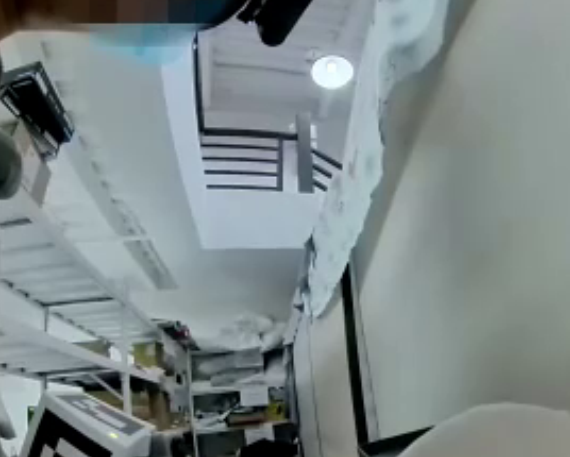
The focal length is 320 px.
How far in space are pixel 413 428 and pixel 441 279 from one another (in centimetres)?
26.7

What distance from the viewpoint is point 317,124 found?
13.994 ft

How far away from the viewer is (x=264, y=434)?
296.4 cm

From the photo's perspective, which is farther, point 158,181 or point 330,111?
point 330,111

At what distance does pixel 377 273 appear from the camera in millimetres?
626

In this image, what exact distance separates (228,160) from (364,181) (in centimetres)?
323.8

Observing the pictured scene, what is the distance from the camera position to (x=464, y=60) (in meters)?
0.267

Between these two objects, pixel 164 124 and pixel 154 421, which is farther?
pixel 154 421

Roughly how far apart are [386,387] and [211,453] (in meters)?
3.233

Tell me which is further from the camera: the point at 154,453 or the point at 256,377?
the point at 256,377

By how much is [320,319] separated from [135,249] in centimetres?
250.6

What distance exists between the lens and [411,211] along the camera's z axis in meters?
0.412

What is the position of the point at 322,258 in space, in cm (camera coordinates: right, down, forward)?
(12.9, 10.3, 118.6)

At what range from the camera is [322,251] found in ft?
3.975

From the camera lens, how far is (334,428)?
3.340 ft

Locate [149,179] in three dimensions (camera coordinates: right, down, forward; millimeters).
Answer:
(-873, -337, 2292)

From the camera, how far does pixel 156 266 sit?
3.469m

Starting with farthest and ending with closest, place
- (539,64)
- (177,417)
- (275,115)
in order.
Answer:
(275,115)
(177,417)
(539,64)

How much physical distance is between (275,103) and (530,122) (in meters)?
4.530

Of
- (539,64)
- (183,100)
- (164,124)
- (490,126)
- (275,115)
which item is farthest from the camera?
(275,115)

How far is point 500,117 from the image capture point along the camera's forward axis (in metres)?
0.207

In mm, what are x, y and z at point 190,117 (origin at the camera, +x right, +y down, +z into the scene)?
(-640, -735, 2355)

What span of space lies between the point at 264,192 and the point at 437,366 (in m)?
3.035
